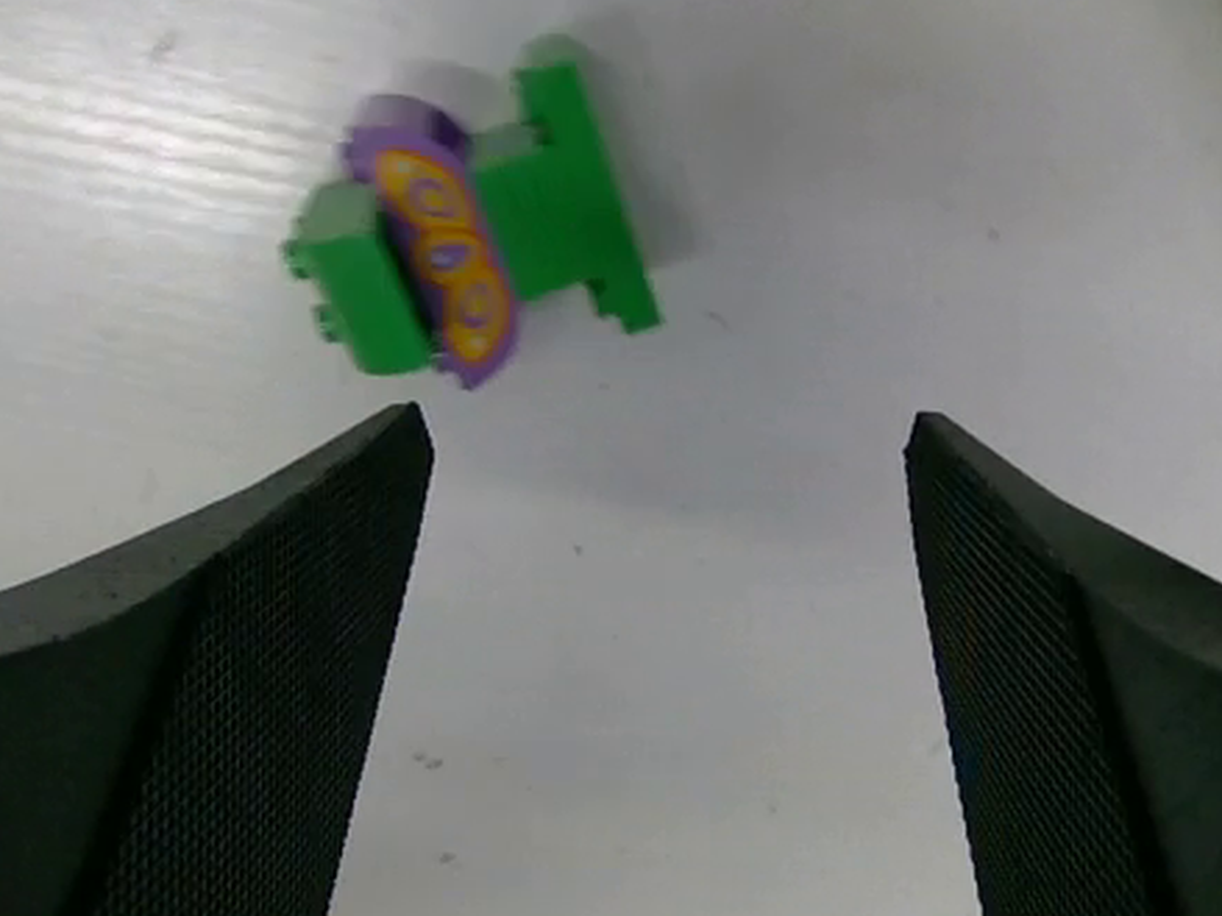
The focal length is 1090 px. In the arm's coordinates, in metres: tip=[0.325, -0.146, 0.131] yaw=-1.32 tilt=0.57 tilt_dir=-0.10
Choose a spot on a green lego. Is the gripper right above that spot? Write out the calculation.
Green lego: pixel (340, 249)
Where the gripper would land: (591, 230)
Error right in the image ≈ -0.051 m
Error up in the image ≈ 0.003 m
Image right, in the arm's axes = (cos(yaw), sin(yaw)) = (cos(-1.32), sin(-1.32)) = (0.248, -0.969)
Image up, in the arm's axes = (-sin(yaw), cos(yaw)) = (0.969, 0.248)
Move = error right × image right + error up × image up = -0.051 × (0.248, -0.969) + 0.003 × (0.969, 0.248) = (-0.010, 0.050) m
Goal = tip + move = (0.325, -0.146) + (-0.010, 0.050) = (0.315, -0.096) m
Length of the move = √((-0.010)² + 0.050²) = 0.051 m
Lined up (within 0.02 m)? 0.051 ≥ 0.02, so no
